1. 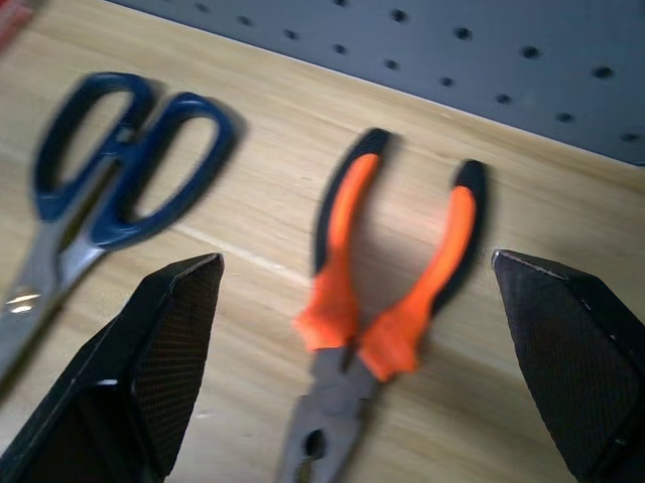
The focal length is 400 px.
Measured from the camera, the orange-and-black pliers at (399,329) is 13 centimeters away.
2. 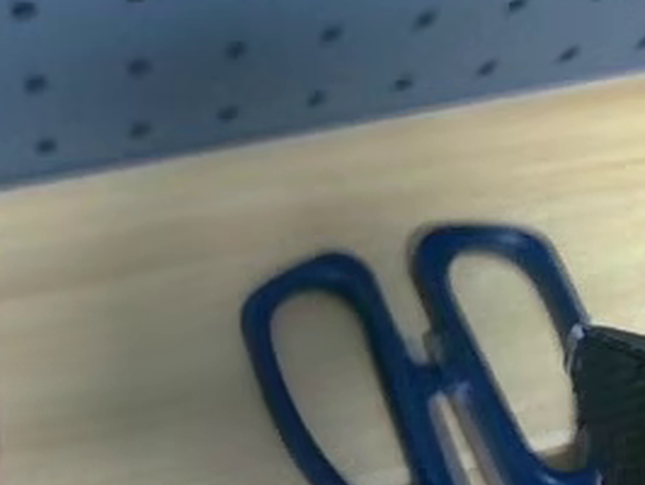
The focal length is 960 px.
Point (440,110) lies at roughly 28 centimeters from the camera.
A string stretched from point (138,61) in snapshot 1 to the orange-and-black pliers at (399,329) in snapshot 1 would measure 18 centimeters.
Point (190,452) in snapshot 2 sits 22 centimeters from the camera.
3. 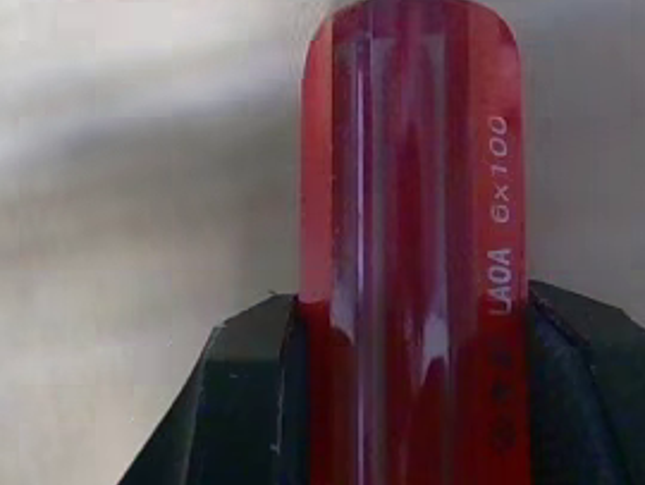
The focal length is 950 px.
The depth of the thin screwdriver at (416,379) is 9 centimeters.
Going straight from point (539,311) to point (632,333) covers 1 centimeter.
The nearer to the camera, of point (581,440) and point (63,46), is point (581,440).
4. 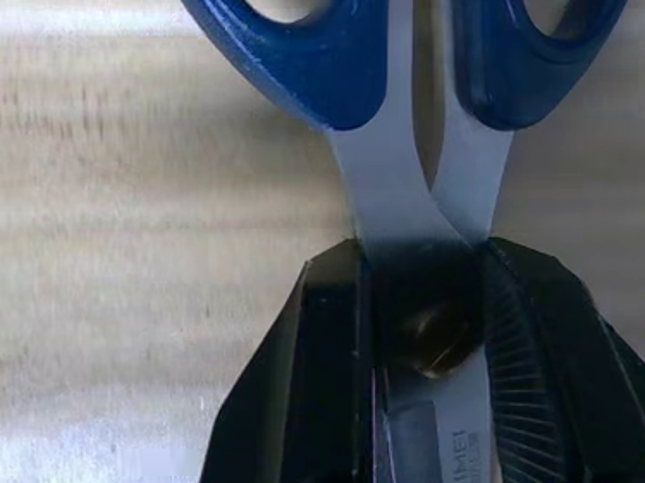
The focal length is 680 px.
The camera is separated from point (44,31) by 11 centimeters.
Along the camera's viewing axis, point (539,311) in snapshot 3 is 9 centimeters out.
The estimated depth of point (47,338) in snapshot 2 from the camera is 23 centimeters.
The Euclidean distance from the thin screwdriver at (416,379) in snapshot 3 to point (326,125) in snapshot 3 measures 3 centimeters.
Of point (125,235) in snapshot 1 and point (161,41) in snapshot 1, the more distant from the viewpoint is point (161,41) in snapshot 1.
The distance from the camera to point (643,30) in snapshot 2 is 28 centimeters.
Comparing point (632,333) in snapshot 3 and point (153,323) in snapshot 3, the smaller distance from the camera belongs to point (632,333) in snapshot 3.
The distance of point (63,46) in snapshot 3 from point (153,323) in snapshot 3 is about 4 centimeters.
